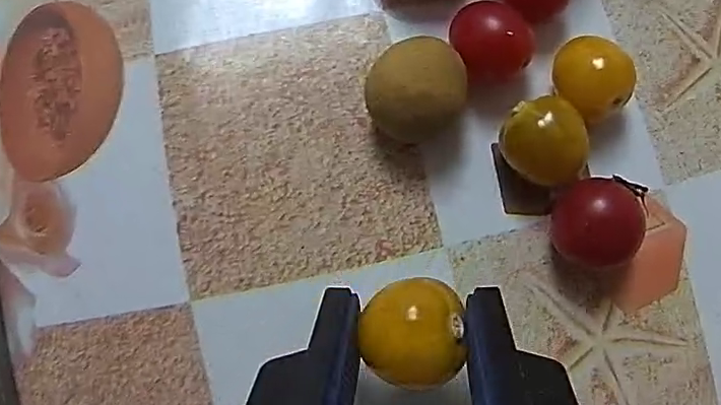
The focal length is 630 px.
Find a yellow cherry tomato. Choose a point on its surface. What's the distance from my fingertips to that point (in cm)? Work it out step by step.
Where the fingertips would meet: pixel (412, 309), depth: about 13.1 cm
Yellow cherry tomato: pixel (410, 332), depth: about 11.0 cm
Ahead = object depth - fingertip depth = 11.0 - 13.1 = -2.1 cm
Right of the fingertips: about 0.0 cm
Down from the fingertips: about -0.1 cm
Distance = sqrt(ahead^2 + right^2 + down^2) = sqrt((-2.1)^2 + 0.0^2 + (-0.1)^2) = 2.1 cm
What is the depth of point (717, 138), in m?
0.168
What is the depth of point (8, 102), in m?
0.150
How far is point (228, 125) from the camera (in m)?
0.155
